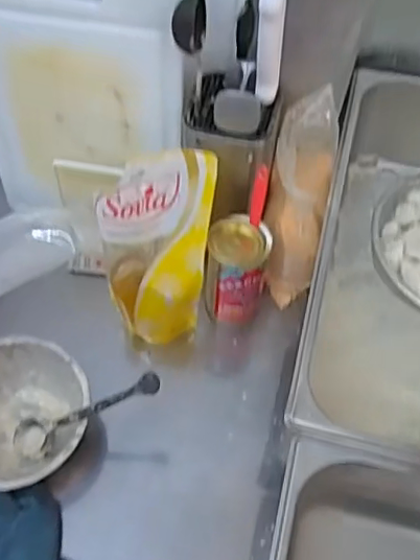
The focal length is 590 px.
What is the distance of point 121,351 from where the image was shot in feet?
2.749

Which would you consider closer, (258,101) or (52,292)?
(258,101)

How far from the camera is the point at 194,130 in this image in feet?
2.174

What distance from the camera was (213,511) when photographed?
2.250 ft

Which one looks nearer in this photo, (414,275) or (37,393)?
(414,275)

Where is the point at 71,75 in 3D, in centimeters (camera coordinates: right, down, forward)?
(-15.4, -22.5, 67.0)

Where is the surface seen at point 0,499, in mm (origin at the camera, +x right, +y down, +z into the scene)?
(-227, 238, 619)

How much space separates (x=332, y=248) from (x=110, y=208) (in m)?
0.360

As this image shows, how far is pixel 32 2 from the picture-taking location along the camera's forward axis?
61.4cm

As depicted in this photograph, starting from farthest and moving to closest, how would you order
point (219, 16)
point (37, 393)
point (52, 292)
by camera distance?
point (52, 292), point (37, 393), point (219, 16)

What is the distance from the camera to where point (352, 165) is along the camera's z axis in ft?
3.035

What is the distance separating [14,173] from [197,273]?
0.300 meters

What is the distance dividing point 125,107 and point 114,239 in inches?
6.40

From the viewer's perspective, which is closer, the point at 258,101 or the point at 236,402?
the point at 258,101

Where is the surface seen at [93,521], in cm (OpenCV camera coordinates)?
(-13.8, 28.7, 68.1)

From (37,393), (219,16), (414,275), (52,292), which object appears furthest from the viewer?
(52,292)

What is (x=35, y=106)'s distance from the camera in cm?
69.9

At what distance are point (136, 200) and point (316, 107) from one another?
236mm

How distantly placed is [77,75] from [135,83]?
0.064 metres

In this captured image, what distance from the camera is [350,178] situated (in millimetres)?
908

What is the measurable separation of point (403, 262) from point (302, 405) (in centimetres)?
17.2

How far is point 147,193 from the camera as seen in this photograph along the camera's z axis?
633mm

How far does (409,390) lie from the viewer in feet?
2.418
